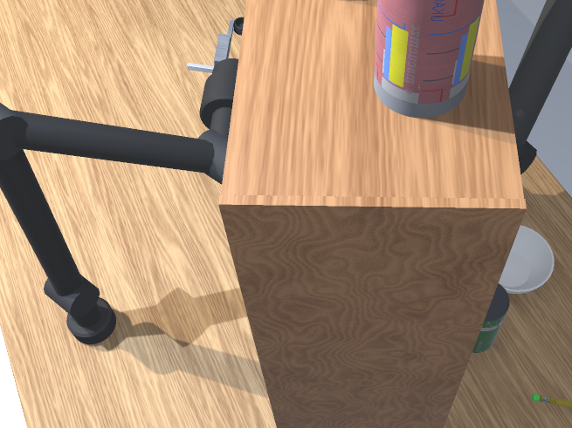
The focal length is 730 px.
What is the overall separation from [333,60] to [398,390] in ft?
1.246

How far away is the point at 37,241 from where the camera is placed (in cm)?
92.6

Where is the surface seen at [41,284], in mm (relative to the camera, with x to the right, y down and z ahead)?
(-399, 116, 1207)

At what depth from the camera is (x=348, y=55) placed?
556mm

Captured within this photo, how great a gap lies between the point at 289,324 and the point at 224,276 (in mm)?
559

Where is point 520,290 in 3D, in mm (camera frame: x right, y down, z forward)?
(355, 117, 1092)

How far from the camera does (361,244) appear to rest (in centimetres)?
52.0

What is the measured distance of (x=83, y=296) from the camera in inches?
41.01

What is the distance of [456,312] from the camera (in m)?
0.603

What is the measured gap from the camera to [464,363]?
69.6 centimetres

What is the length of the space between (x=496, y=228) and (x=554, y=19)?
1.713 ft

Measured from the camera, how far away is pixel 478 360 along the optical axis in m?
1.083

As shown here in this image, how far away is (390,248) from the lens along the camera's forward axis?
0.522 meters

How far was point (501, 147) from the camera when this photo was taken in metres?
0.498

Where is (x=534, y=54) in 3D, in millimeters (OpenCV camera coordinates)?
(329, -211, 951)
